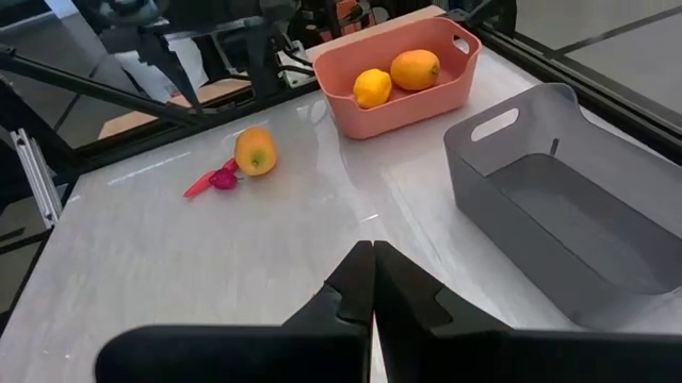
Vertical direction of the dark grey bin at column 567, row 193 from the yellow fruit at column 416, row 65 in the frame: down
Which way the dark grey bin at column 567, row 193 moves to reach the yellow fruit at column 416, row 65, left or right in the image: left.
